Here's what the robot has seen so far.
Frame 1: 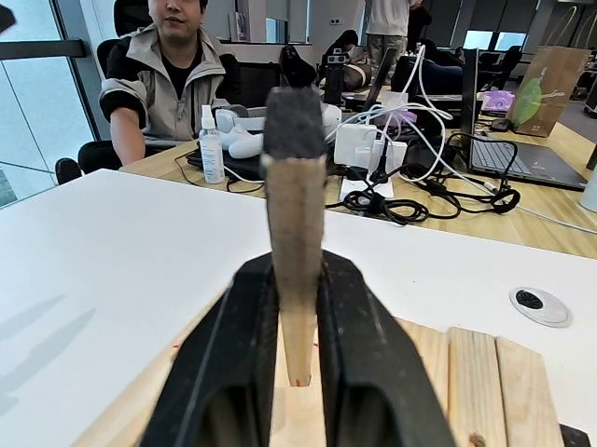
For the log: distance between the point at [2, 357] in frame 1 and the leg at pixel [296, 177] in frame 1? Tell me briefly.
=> Estimated: 0.325 m.
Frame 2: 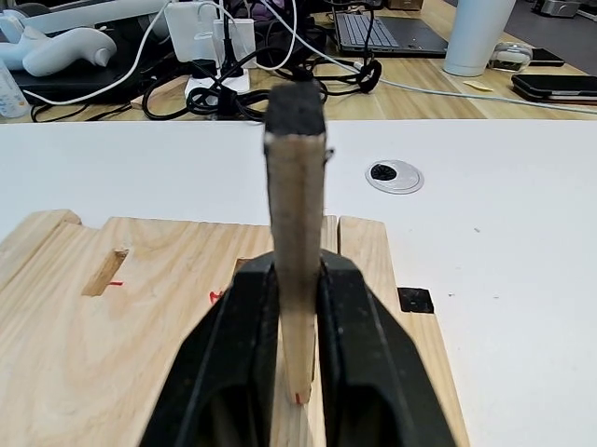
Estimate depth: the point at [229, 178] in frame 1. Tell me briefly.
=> About 0.572 m.
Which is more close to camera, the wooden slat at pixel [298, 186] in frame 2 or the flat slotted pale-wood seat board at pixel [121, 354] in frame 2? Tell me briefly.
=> The wooden slat is nearer.
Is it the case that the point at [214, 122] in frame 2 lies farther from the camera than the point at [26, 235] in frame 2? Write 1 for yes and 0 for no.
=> 1
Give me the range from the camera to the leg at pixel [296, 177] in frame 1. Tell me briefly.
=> It's about 0.057 m away.
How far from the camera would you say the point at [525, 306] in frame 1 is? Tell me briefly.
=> That's 0.305 m.
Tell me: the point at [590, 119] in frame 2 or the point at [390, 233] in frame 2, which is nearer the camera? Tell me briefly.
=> That's the point at [390, 233] in frame 2.
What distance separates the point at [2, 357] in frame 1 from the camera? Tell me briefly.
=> Close to 0.234 m.
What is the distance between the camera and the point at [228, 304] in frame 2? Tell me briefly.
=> Maybe 0.071 m.
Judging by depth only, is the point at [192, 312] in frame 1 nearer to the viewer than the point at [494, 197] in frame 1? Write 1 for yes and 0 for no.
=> 1
